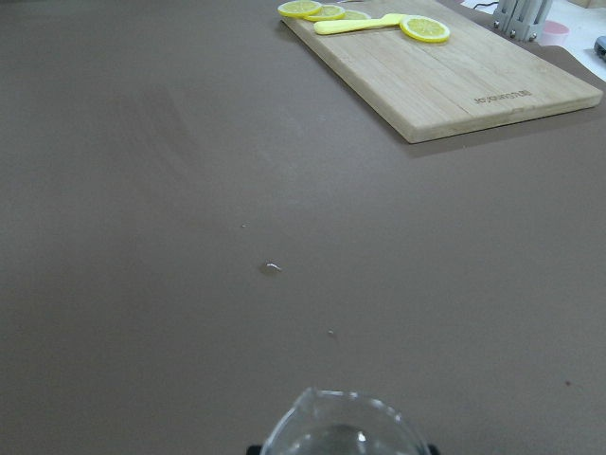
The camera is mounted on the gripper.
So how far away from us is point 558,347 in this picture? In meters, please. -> 0.246 m.
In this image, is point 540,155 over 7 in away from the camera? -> Yes
